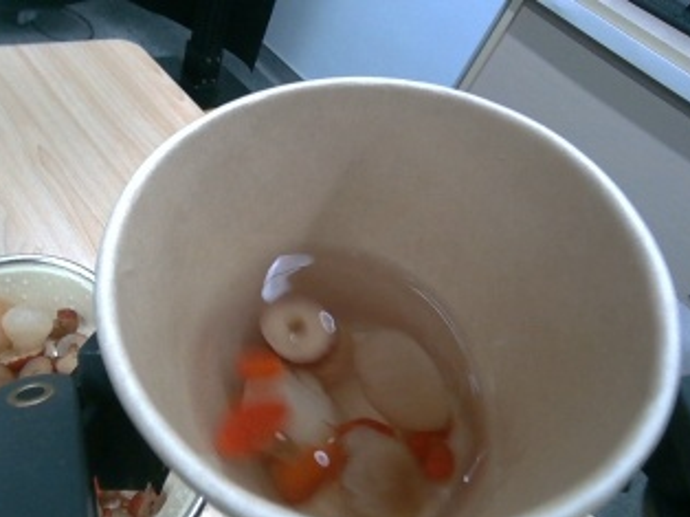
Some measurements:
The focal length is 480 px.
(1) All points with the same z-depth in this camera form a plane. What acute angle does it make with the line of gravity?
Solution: 42°
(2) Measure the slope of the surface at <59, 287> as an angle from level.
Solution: 58°
